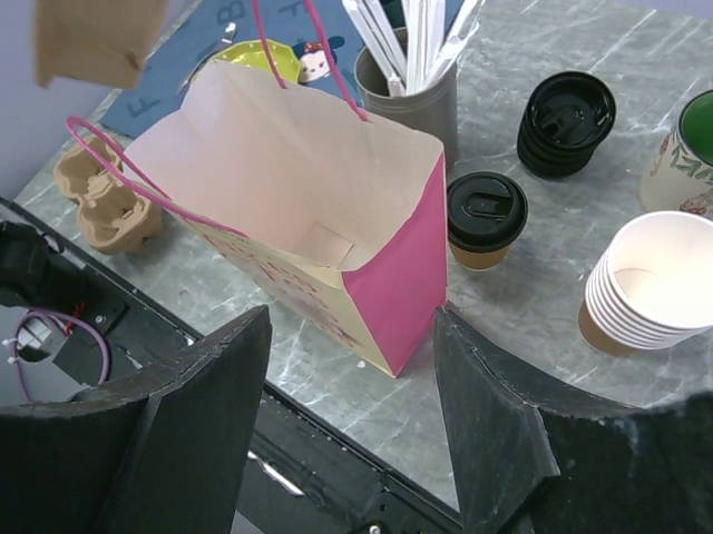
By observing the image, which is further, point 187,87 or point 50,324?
point 187,87

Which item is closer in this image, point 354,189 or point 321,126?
point 321,126

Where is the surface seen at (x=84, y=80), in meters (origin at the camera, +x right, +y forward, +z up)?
(-0.157, 0.243, 0.103)

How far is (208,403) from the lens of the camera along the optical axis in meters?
0.094

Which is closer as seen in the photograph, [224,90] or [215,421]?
[215,421]

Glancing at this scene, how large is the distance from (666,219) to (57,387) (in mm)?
702

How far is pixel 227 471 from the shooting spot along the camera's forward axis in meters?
0.106

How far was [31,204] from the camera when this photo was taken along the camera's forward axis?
28.61 inches

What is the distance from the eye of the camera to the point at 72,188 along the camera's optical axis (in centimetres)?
63.8

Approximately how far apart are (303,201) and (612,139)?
0.393 m

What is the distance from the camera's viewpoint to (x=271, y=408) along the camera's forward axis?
1.643ft

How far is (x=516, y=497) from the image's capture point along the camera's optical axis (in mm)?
67

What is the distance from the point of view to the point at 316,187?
452 millimetres

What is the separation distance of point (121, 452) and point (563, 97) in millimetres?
534

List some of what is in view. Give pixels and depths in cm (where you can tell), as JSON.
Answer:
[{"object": "open paper bag", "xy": [396, 300], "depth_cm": 34.0}, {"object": "stirrer holder", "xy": [412, 95]}, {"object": "takeout coffee", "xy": [487, 216], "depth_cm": 42.6}]

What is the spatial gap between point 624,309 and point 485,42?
497 millimetres

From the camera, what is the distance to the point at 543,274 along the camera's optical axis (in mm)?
497

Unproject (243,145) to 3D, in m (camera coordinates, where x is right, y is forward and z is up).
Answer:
(-0.111, 0.400, 0.110)
